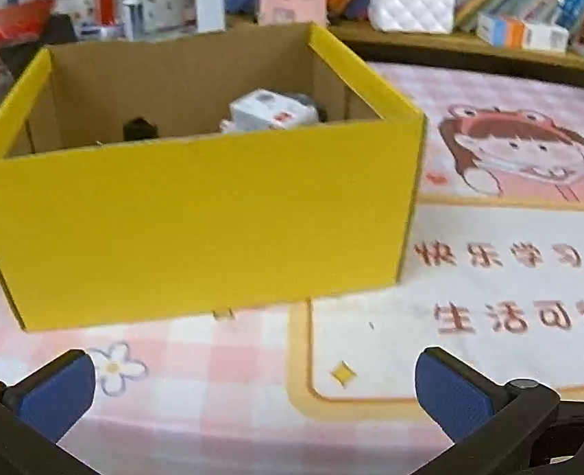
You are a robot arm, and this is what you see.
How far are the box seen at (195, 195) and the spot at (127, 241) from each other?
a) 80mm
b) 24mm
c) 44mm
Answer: c)
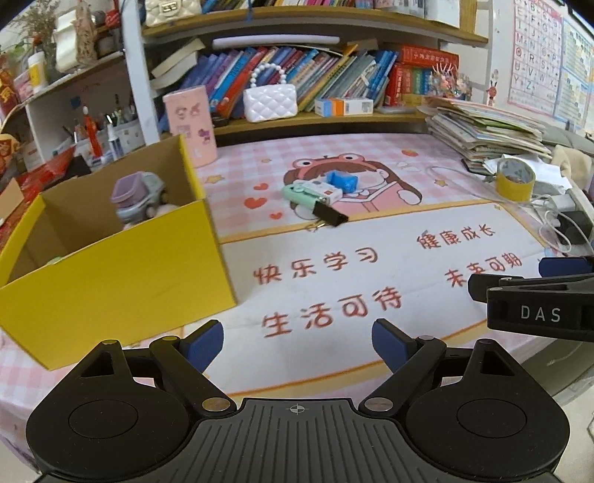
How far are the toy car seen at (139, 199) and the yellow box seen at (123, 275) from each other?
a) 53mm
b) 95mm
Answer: b)
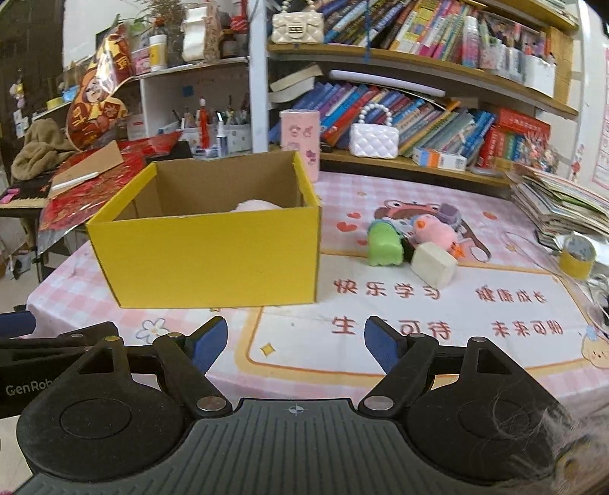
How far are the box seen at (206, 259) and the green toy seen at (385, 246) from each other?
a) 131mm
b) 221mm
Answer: b)
